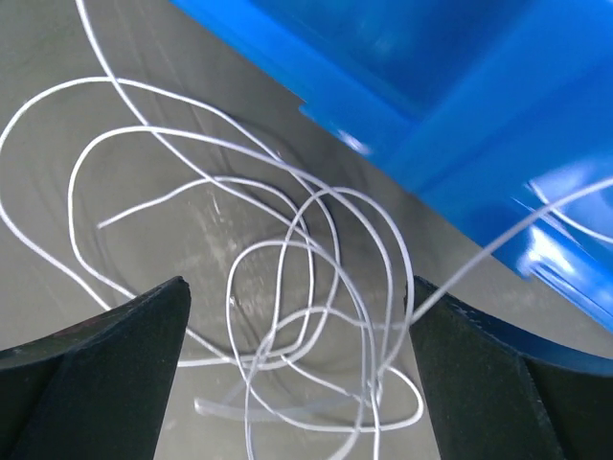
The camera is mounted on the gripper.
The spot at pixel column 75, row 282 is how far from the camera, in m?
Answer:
0.220
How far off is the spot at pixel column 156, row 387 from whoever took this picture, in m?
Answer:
0.113
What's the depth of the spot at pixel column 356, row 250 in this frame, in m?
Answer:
0.172
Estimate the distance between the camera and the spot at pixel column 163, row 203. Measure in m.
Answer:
0.190
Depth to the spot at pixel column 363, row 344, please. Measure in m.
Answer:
0.185
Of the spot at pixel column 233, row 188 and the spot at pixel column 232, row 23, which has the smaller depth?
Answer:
spot at pixel column 232, row 23
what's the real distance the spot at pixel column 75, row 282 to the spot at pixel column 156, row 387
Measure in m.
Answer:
0.141
